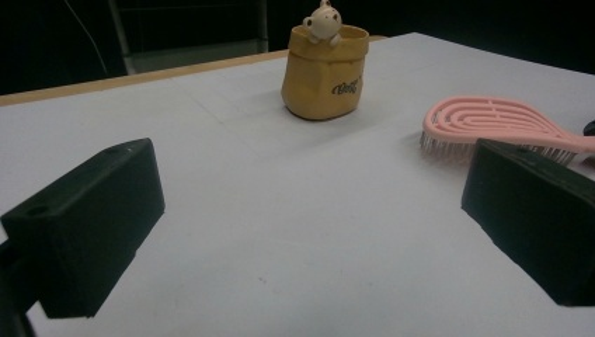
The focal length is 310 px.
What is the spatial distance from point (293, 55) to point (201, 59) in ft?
5.07

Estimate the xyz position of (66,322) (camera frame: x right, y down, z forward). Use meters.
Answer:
(-0.096, 0.063, 0.125)

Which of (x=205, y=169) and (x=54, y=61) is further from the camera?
(x=54, y=61)

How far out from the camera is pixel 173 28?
150.8 cm

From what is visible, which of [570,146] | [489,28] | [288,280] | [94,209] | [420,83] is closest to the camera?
[94,209]

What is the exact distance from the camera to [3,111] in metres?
0.30

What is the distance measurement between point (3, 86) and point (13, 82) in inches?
1.65

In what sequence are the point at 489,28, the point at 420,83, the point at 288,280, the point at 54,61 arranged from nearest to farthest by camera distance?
1. the point at 288,280
2. the point at 420,83
3. the point at 489,28
4. the point at 54,61

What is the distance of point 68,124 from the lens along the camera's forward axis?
11.25 inches

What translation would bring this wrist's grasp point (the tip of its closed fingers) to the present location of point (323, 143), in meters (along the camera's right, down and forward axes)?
(0.018, -0.018, 0.166)

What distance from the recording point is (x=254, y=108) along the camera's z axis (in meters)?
0.33

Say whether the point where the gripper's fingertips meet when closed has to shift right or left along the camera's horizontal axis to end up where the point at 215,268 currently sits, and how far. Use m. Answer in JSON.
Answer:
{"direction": "left", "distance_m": 0.049}

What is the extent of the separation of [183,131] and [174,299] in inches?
6.85

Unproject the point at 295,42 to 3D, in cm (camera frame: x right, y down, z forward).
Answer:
(-0.2, -11.7, 28.1)

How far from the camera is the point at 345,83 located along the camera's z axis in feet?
0.96

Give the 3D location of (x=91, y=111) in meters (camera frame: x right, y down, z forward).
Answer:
(-0.211, -0.059, 0.309)

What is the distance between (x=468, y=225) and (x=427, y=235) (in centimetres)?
3.2

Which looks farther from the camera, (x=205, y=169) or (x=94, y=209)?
(x=205, y=169)

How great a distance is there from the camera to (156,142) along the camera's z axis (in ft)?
0.87

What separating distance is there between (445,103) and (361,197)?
129mm

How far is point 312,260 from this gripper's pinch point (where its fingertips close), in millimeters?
84

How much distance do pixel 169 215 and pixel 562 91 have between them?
49.6cm

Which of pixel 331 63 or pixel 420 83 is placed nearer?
pixel 331 63

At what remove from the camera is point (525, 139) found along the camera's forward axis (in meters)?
0.23

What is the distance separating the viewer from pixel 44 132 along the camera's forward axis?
0.890 ft

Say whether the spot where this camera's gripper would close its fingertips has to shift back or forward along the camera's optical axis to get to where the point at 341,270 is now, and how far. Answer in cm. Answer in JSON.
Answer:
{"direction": "forward", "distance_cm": 5.9}

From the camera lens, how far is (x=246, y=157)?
0.25 metres
